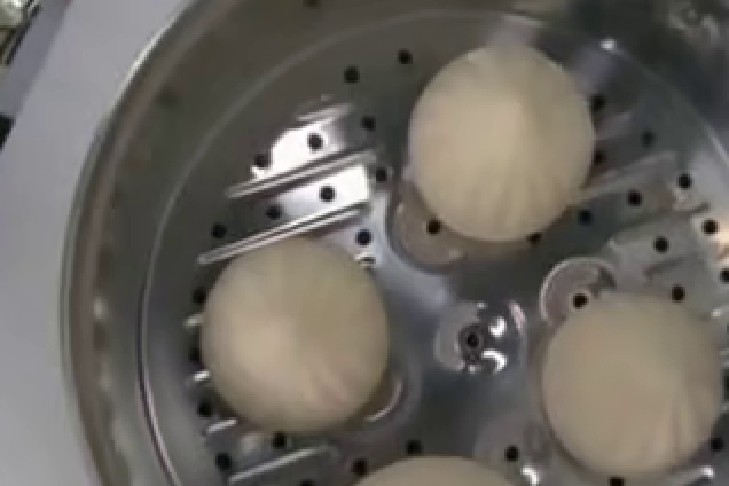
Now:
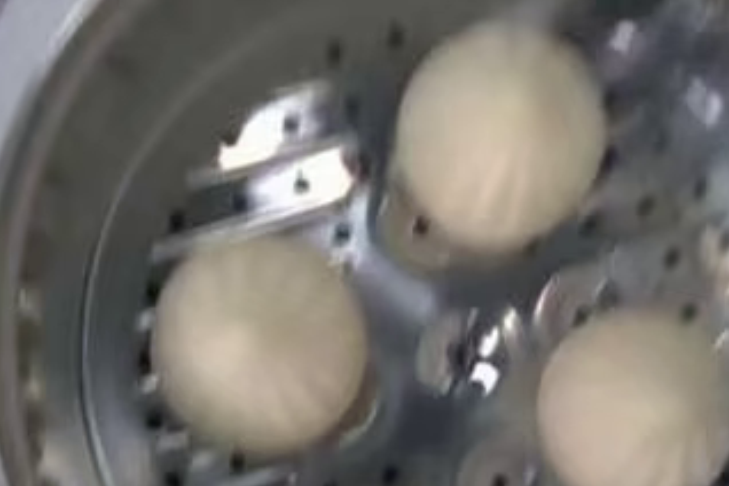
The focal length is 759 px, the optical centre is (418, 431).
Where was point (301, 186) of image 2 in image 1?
[326, 196]
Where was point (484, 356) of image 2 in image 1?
[494, 340]
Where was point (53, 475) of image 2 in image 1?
[125, 457]
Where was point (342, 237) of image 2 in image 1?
[364, 240]
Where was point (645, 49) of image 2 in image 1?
[625, 62]
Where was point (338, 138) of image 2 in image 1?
[357, 152]
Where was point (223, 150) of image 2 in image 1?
[256, 168]
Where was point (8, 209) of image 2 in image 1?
[82, 231]
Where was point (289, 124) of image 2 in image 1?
[314, 142]
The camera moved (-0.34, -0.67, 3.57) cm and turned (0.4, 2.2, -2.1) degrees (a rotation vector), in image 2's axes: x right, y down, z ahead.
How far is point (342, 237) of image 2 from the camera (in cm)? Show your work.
Same point in image 1: (364, 240)
Lens distortion: small
With the camera's turn undone = (364, 240) rotated by (-0.4, -2.2, 2.1) degrees = (342, 243)
Disparity in y = 243 − 237 = 6 px, too small to triangulate
Depth by eye ≈ 28.5 cm
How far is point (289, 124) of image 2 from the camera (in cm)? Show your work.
Same point in image 1: (314, 142)
Lens distortion: small
With the camera's turn undone = (314, 142) rotated by (-0.4, -2.2, 2.1) degrees = (295, 142)
Disparity in y = 142 − 124 = 18 px
Pixels from centre = 142 − 431 = -289 px
Depth = (focal length × move down − pixels from centre × move ahead) / disparity = (759 × (-0.67) − (-289) × 3.57) / 18 = (-508.53 − (-1031.73)) / 18 = 523.2 / 18 = 29.1 cm
